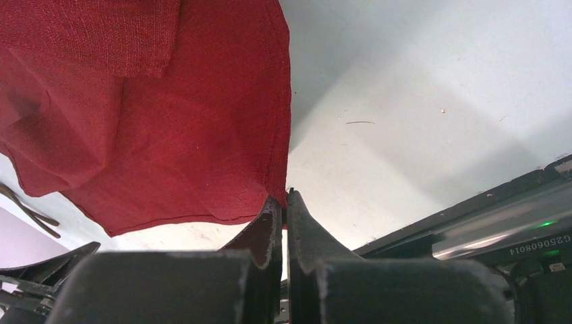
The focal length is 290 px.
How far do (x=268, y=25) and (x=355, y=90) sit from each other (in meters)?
0.054

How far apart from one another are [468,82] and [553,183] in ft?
0.255

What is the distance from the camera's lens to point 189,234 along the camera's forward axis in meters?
0.363

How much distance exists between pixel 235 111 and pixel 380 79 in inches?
3.65

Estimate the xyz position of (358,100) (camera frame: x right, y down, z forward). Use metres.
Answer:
(0.037, -0.033, 0.154)

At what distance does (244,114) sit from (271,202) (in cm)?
8.3

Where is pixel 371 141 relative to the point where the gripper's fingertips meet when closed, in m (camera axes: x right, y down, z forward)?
(0.049, -0.029, 0.019)

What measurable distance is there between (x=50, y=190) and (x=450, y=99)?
0.439 m

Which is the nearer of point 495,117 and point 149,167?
point 495,117

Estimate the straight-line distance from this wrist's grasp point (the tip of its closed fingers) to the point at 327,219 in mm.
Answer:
93

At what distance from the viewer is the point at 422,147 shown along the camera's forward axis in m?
0.158

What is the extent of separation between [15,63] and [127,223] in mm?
222

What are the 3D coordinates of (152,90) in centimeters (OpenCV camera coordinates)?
(-9.6, -5.1, 20.4)

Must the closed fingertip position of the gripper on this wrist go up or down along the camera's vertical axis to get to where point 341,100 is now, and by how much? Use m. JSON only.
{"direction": "up", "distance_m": 0.050}

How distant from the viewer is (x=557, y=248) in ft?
0.515

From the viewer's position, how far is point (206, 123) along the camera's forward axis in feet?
0.680

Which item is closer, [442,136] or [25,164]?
[442,136]

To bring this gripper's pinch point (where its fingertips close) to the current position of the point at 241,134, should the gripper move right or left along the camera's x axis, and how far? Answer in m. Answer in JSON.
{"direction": "left", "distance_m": 0.030}

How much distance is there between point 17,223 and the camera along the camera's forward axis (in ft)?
2.536

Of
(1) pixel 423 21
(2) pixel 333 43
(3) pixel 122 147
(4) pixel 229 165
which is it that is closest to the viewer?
(1) pixel 423 21

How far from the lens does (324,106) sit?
0.165m

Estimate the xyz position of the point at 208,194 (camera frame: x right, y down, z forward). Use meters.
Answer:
(-0.072, 0.029, 0.261)

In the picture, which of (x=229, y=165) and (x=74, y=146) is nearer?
(x=229, y=165)

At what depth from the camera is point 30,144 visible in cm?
30.0

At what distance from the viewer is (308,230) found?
0.092 m

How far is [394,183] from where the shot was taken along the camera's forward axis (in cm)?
18.2

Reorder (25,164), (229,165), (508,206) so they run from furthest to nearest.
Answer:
(25,164) > (229,165) > (508,206)
